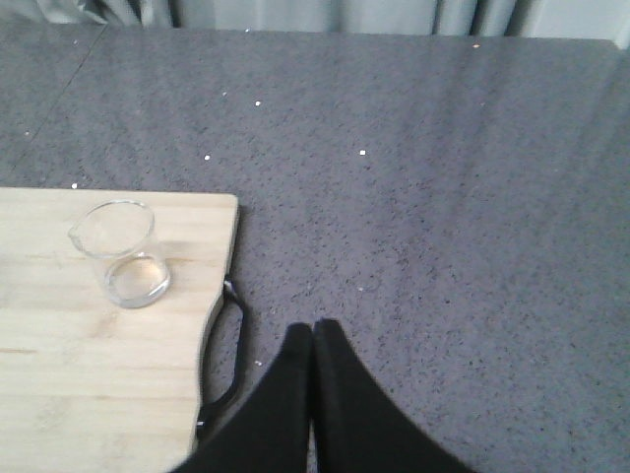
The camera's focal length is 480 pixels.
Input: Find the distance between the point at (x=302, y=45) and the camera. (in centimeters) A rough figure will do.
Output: 62 cm
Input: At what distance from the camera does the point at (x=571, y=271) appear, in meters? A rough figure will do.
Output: 0.39 m
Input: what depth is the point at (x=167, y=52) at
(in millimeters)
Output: 602 mm
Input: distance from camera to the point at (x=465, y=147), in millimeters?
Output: 492 mm
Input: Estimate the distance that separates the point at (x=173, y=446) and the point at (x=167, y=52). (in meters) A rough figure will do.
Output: 0.48 m
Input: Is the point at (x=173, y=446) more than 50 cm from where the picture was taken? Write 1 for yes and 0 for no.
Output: 0
